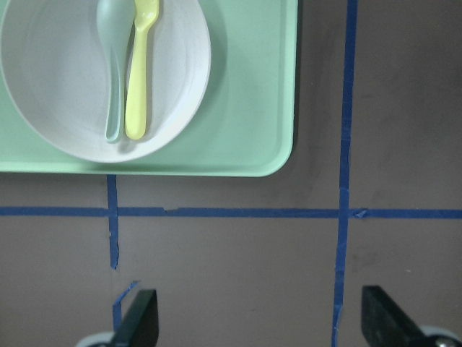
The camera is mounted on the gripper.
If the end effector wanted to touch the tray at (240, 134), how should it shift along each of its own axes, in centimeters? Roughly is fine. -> The gripper should go 1 cm left, 8 cm up and 19 cm forward.
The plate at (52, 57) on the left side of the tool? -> yep
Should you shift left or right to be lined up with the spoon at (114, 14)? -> Confirmed: left.
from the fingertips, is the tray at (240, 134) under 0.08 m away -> nope
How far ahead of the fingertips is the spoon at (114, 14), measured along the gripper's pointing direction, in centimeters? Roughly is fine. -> 17 cm ahead.
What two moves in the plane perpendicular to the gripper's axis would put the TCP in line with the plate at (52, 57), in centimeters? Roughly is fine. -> Go 19 cm left and 16 cm up.
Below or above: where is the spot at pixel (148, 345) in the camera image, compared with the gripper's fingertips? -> In the camera image, the spot at pixel (148, 345) is below the gripper's fingertips.
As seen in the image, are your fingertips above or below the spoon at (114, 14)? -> The fingertips appear below the spoon at (114, 14) in the image.
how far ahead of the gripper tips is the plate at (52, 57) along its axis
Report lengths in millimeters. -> Looks like 187 mm.
